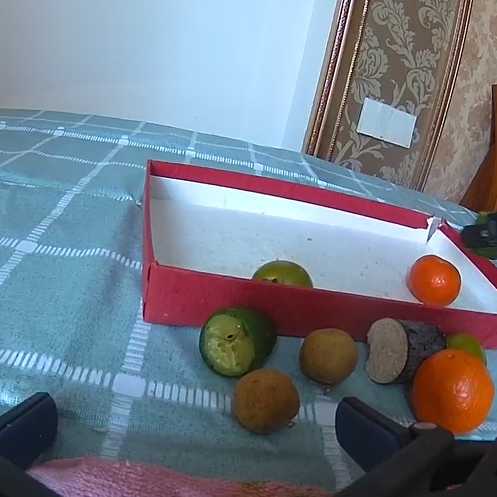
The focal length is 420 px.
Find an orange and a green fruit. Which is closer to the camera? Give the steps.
Orange: at (452, 392), depth ~ 16.3 cm
Green fruit: at (282, 272), depth ~ 22.4 cm
Compare the depths: 16.3 < 22.4
Closer: orange
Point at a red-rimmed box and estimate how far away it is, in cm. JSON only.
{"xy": [213, 225], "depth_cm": 33.4}
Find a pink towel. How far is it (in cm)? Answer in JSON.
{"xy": [109, 492], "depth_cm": 11.8}
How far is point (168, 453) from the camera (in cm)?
15.2
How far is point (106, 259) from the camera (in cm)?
26.3
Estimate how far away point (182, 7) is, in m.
0.738
